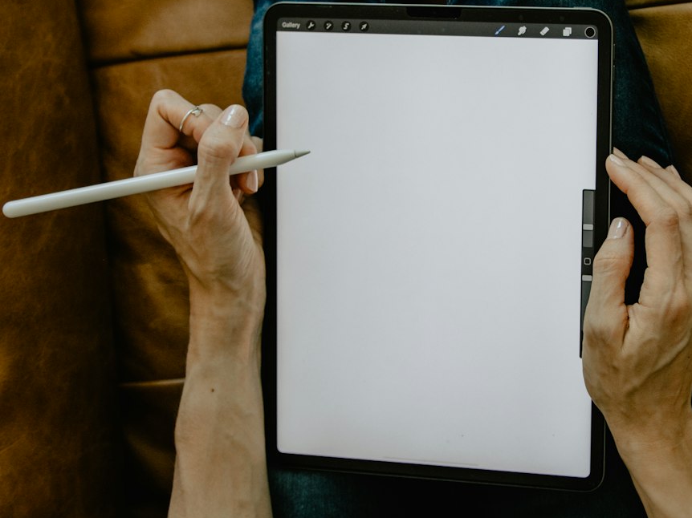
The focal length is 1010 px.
Teleop here, how wide is the tablet seen at (x=436, y=240) so I can set the jaws? [cm] Digits only. 20.3
